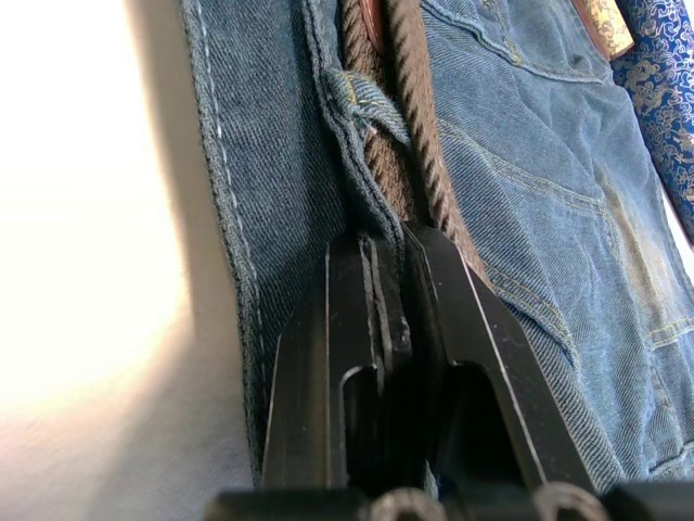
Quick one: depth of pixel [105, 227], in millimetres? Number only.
77
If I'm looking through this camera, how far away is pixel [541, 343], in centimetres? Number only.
11.5
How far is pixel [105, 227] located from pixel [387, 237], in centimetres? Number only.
5.3
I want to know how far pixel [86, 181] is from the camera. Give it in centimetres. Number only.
7.8
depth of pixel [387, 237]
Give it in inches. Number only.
3.3
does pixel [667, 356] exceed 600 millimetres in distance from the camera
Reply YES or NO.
NO
